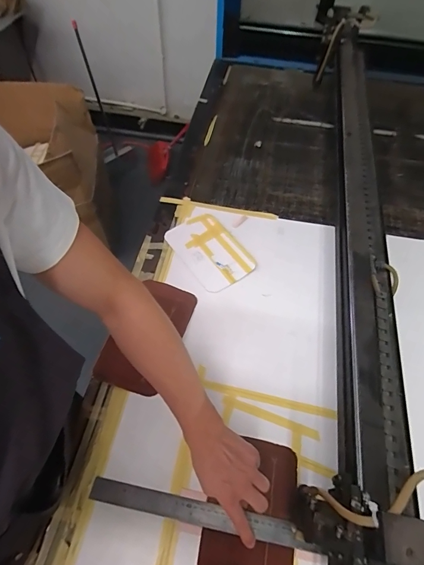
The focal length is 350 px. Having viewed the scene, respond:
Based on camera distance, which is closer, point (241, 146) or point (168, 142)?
point (241, 146)

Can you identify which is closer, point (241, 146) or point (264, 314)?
point (264, 314)

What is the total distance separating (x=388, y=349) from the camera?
1.739 ft

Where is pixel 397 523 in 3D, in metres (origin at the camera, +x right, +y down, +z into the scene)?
(0.174, 0.226, 0.328)

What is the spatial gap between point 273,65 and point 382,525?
1.25 meters

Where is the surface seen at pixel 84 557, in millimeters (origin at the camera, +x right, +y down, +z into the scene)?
(-172, 372, 473)

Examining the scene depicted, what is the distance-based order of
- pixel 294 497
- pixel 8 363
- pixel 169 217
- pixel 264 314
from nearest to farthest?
pixel 8 363 < pixel 294 497 < pixel 264 314 < pixel 169 217

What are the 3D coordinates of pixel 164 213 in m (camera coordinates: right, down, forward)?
(-0.111, -0.160, 0.810)

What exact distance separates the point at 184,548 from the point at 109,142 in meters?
1.78

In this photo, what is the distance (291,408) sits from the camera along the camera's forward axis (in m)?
0.59

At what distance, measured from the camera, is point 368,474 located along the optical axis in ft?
1.34

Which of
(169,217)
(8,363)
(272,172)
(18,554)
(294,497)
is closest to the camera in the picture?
(8,363)

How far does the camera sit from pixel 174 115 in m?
1.80

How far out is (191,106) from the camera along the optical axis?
1.73 meters

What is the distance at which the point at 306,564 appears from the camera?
47.7 centimetres

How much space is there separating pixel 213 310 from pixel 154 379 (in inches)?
10.35

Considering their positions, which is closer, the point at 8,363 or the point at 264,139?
the point at 8,363

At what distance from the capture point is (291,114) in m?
1.04

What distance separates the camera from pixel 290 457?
0.55 metres

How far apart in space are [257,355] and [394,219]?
0.48 m

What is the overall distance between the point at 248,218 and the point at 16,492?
645 millimetres

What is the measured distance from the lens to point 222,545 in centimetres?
48.8

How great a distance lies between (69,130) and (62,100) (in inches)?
4.20
